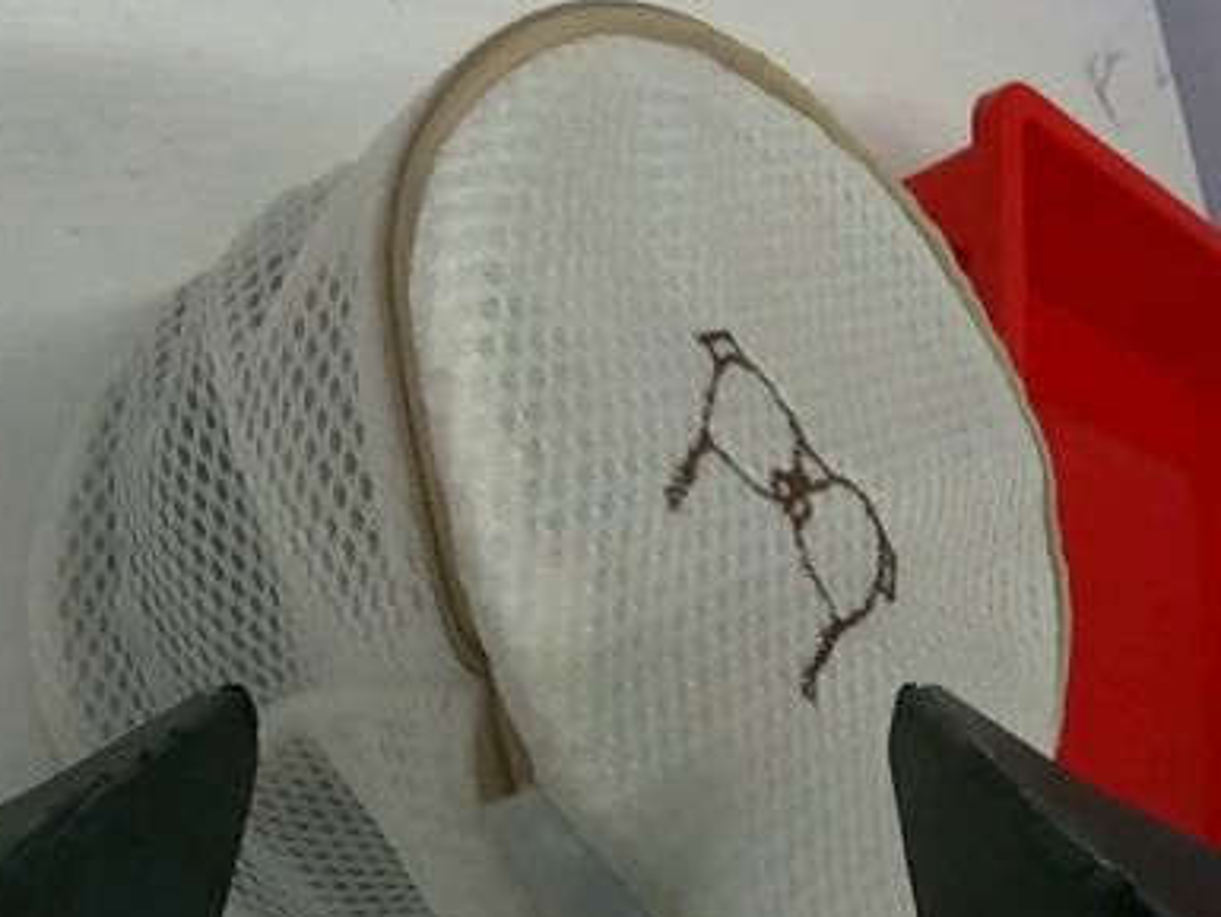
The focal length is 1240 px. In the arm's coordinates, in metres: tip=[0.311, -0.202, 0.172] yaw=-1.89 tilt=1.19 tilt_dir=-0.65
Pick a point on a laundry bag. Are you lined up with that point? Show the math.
Laundry bag: pixel (578, 455)
Where the gripper would land if lowered straight down: (564, 695)
Offset right in the image ≈ 0.002 m
Offset up in the image ≈ 0.031 m
Image right, in the arm's axes = (cos(yaw), sin(yaw)) = (cos(-1.89), sin(-1.89)) = (-0.314, -0.949)
Image up, in the arm's axes = (-sin(yaw), cos(yaw)) = (0.949, -0.314)
Move = offset right * image right + offset up * image up = 0.002 * (-0.314, -0.949) + 0.031 * (0.949, -0.314) = (0.029, -0.012) m
New position = tip + move = (0.311, -0.202) + (0.029, -0.012) = (0.340, -0.214) m
Distance to move = sqrt(0.029^2 + (-0.012)^2) = 0.031 m
Lined up (within 0.02 m)? 0.031 >= 0.02, so no
